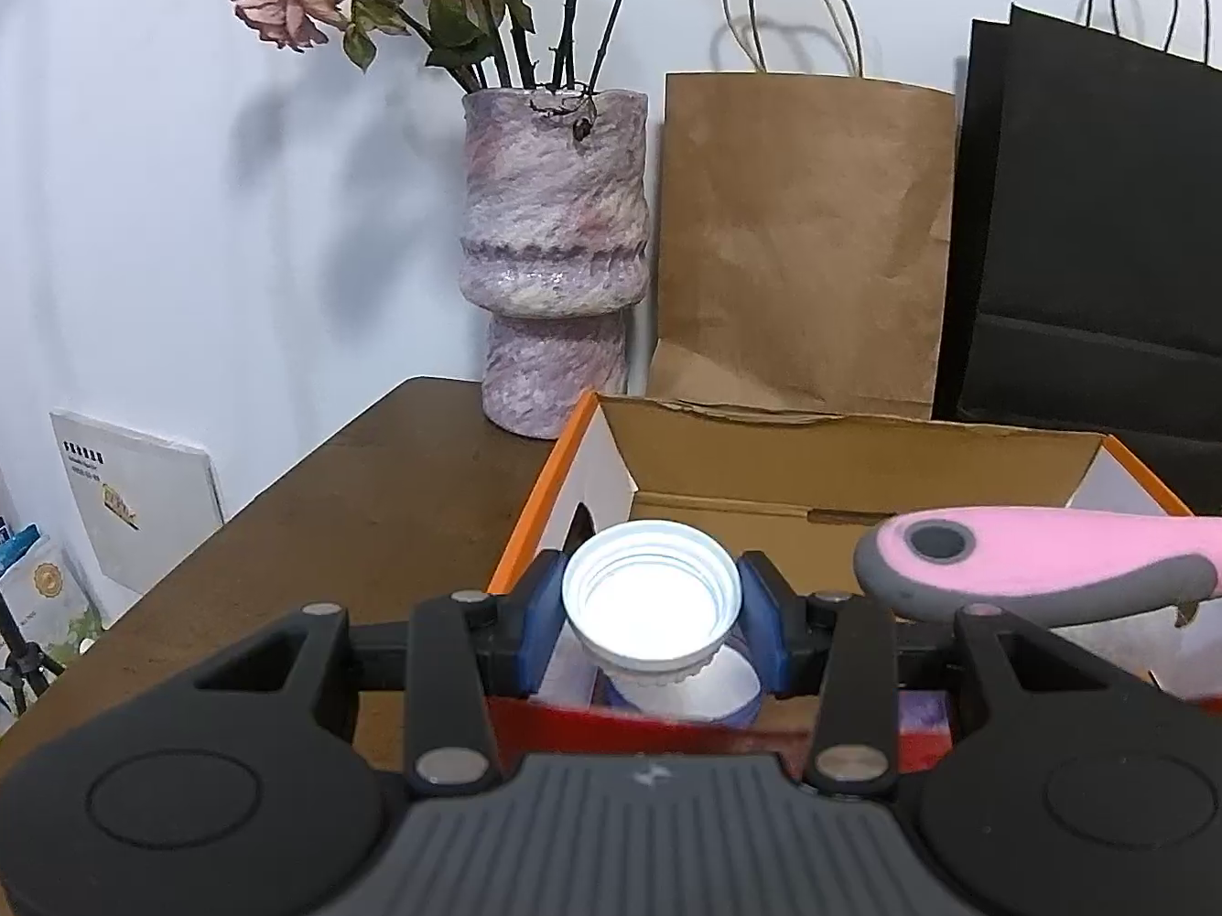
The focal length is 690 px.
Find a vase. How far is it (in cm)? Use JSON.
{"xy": [554, 240], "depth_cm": 41.5}
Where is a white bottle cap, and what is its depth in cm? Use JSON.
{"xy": [665, 636], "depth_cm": 12.9}
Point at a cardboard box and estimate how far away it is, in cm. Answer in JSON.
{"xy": [793, 488], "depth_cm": 40.3}
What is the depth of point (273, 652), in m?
0.081
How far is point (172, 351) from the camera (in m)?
0.683
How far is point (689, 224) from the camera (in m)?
0.477
